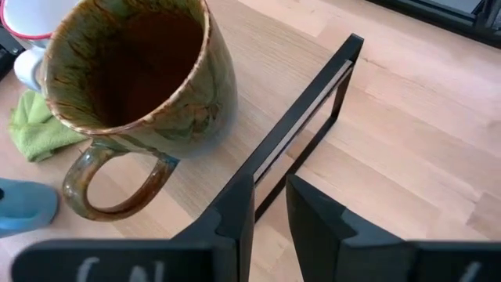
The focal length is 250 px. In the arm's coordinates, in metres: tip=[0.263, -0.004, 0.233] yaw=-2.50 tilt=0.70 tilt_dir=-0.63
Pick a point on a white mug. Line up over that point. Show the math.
White mug: at (32, 16)
Where the gripper would land: (302, 208)
Gap right in the picture ~ -0.164 m
Gap up in the picture ~ 0.118 m
Picture right, in the arm's axes = (cos(yaw), sin(yaw)) = (cos(-2.50), sin(-2.50)) = (-0.801, -0.598)
Picture up, in the arm's axes = (-sin(yaw), cos(yaw)) = (0.598, -0.801)
Move = gap right * picture right + gap up * picture up = -0.164 * (-0.801, -0.598) + 0.118 * (0.598, -0.801) = (0.202, 0.004) m
New position = tip + move = (0.263, -0.004) + (0.202, 0.004) = (0.465, 0.000) m
Length of the move = sqrt(0.202**2 + 0.004**2) = 0.202 m
Lined up before the move (within 0.02 m)? 0.202 >= 0.02, so no
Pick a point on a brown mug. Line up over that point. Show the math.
Brown mug: at (139, 85)
Where the gripper would land: (302, 208)
Gap right in the picture ~ -0.112 m
Gap up in the picture ~ 0.086 m
Picture right, in the arm's axes = (cos(yaw), sin(yaw)) = (cos(-2.50), sin(-2.50)) = (-0.801, -0.598)
Picture up, in the arm's axes = (-sin(yaw), cos(yaw)) = (0.598, -0.801)
Move = gap right * picture right + gap up * picture up = -0.112 * (-0.801, -0.598) + 0.086 * (0.598, -0.801) = (0.141, -0.002) m
New position = tip + move = (0.263, -0.004) + (0.141, -0.002) = (0.404, -0.006) m
Length of the move = sqrt(0.141**2 + (-0.002)**2) = 0.141 m
Lined up before the move (within 0.02 m)? 0.141 >= 0.02, so no
